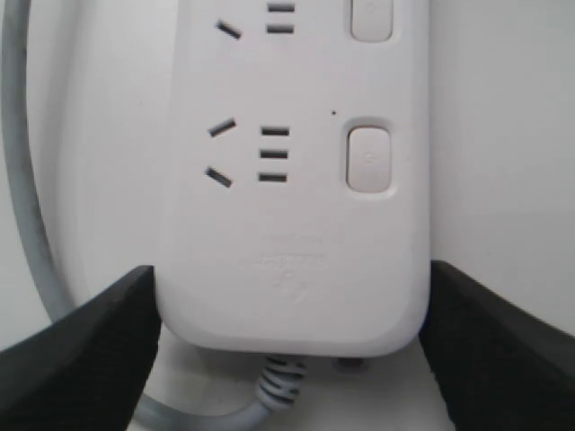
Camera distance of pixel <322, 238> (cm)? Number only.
10.9
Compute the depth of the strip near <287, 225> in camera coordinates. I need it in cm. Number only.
11.0
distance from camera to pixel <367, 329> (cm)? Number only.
10.5
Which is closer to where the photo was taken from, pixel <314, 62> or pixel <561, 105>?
pixel <314, 62>
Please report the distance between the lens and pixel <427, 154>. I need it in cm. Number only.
11.5
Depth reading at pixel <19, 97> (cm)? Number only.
13.3
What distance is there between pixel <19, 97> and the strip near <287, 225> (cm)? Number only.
9.1
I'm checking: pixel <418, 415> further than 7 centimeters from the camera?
Yes
